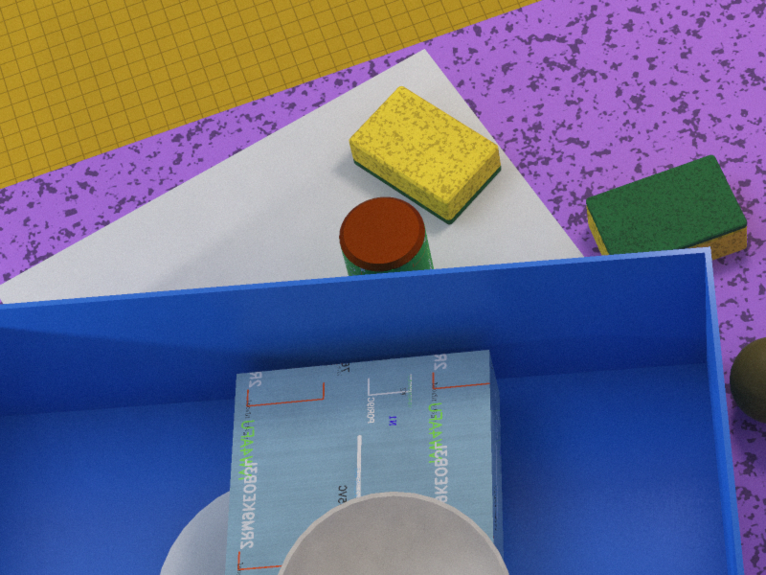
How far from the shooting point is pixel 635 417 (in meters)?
1.814

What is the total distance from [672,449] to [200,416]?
1.220 feet

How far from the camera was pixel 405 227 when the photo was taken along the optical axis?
5.860ft

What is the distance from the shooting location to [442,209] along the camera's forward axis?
1.909m

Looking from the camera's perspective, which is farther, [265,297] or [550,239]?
[550,239]

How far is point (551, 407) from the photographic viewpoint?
182.8 centimetres

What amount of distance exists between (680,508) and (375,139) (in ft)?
1.321

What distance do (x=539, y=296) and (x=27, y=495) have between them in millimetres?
438

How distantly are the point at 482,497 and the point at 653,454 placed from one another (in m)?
0.173

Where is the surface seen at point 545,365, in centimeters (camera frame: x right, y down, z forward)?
(12.6, 6.1, 182.9)

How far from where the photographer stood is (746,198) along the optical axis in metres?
1.904

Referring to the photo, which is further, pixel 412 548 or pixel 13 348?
pixel 13 348

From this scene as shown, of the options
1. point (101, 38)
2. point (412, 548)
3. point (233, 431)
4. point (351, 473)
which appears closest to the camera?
point (412, 548)

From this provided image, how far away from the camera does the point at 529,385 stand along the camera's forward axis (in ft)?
6.036

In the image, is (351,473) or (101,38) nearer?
(351,473)

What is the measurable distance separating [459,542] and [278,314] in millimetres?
251

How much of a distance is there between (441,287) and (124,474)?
1.021 feet

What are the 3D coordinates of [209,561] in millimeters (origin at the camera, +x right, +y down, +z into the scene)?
(-132, 207, 1788)

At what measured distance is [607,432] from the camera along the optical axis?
181.1 cm

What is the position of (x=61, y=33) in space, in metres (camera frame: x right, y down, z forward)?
(-0.397, -0.314, 2.913)

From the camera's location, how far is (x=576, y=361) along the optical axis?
1825 millimetres

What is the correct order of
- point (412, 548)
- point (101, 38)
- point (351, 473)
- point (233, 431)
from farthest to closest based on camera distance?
point (101, 38), point (233, 431), point (351, 473), point (412, 548)

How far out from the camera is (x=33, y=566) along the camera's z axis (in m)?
1.816
